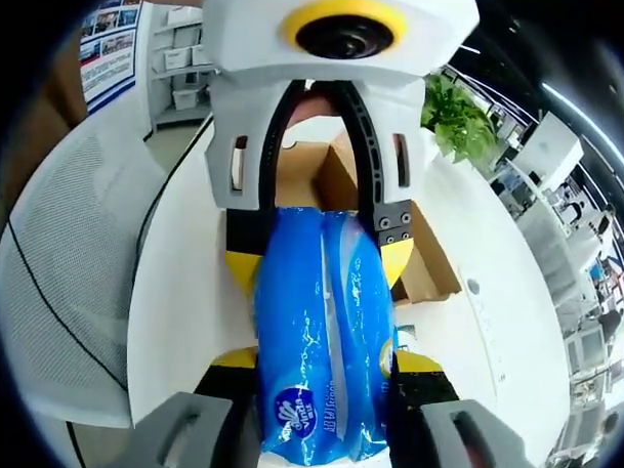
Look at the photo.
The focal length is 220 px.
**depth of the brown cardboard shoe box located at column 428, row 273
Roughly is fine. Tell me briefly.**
13 in from the camera.

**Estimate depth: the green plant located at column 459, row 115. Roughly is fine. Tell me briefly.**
It's about 16 in away.

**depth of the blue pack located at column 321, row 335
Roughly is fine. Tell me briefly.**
Looks like 3 in.

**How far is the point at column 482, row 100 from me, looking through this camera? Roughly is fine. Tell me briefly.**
Roughly 143 in.

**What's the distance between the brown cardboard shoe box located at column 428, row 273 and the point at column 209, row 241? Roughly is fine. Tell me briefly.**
Around 14 in.

